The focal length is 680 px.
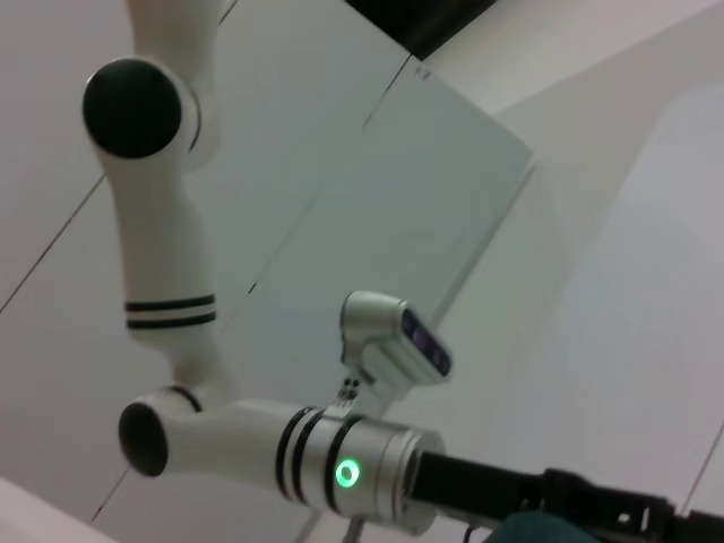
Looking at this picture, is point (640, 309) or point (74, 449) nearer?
point (640, 309)

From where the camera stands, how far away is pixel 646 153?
3.584 ft

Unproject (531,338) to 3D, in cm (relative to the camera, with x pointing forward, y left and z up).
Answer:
(108.1, -25.4, -10.2)

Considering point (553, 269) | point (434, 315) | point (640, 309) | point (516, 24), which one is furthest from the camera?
point (516, 24)

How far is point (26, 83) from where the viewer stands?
4.036ft

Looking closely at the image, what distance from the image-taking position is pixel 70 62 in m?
1.252

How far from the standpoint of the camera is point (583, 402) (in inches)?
35.22

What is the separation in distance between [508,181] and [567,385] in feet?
2.084

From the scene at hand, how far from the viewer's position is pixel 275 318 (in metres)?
1.347

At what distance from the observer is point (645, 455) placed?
760 millimetres

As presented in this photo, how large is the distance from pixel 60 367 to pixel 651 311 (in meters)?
1.004

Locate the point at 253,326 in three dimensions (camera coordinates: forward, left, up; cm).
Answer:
(133.7, 22.6, -10.2)

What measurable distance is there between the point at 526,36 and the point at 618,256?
1105mm

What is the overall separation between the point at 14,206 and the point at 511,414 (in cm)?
92.8

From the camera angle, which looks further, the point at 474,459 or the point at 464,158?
the point at 464,158

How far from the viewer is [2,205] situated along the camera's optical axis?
1.223 metres

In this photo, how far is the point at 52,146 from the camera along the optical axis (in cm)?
124.3
